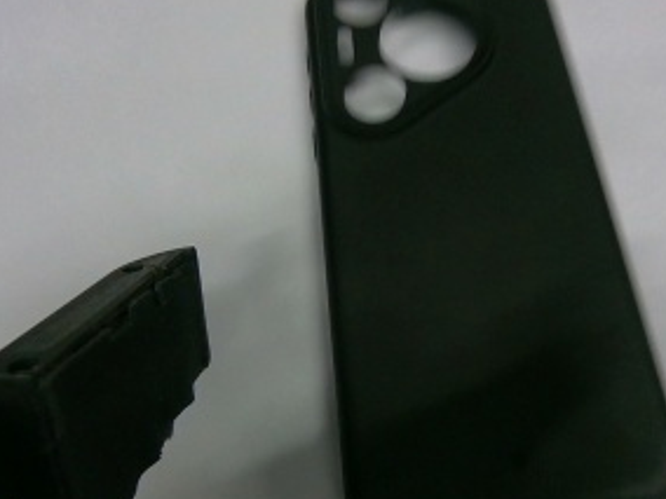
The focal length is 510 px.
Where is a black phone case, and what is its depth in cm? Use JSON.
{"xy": [505, 432], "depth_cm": 11.7}
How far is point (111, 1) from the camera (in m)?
0.165
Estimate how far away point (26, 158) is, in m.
0.146
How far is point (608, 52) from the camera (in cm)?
16.1
